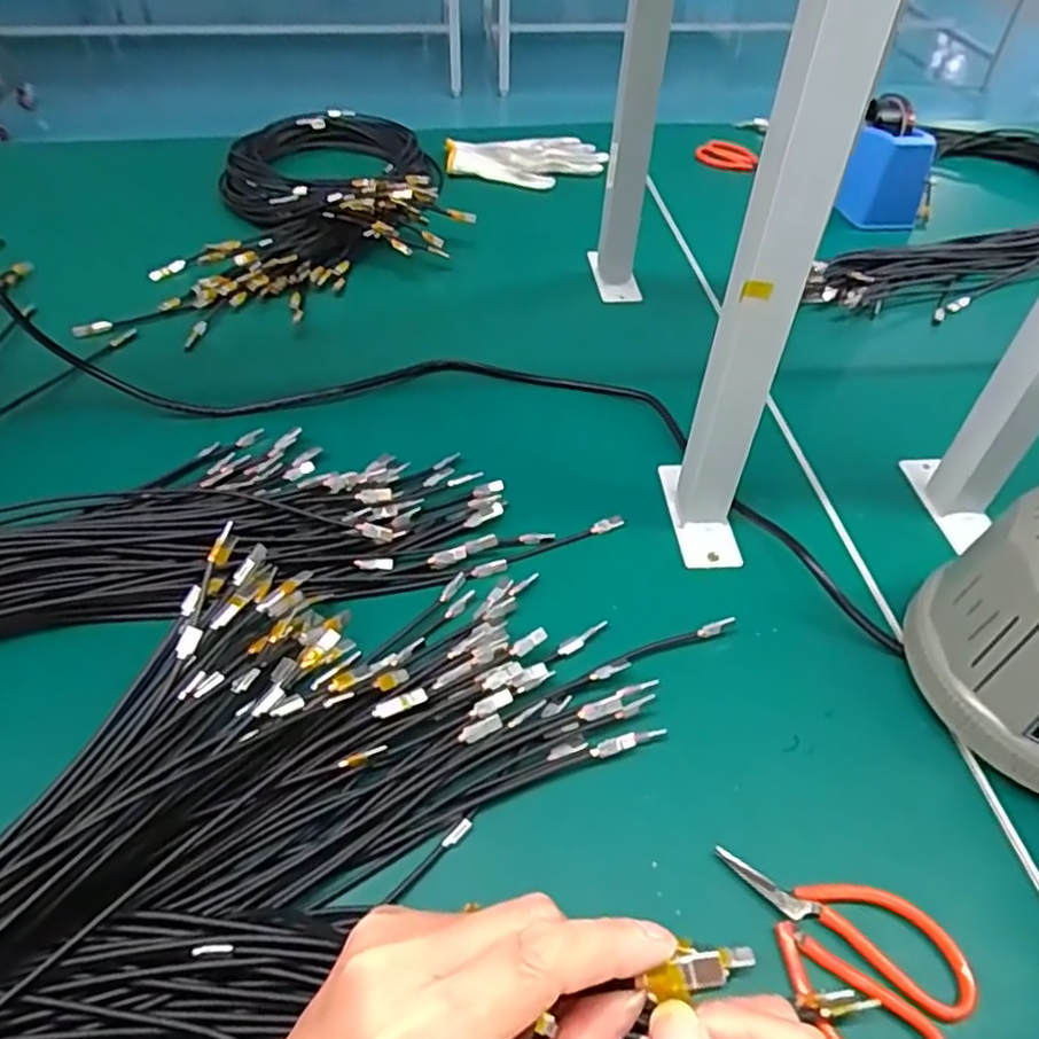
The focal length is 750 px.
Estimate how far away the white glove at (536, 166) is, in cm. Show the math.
Opposite edges: (445, 165), (607, 162)
Real size: about 20.2 cm
Size in pixels = sqrt((607 - 445)^2 + (165 - 162)^2) = 162 px
Distance from the camera = focal length * real size / size in pixels = 750 * 20.2 / 162 = 93.5 cm
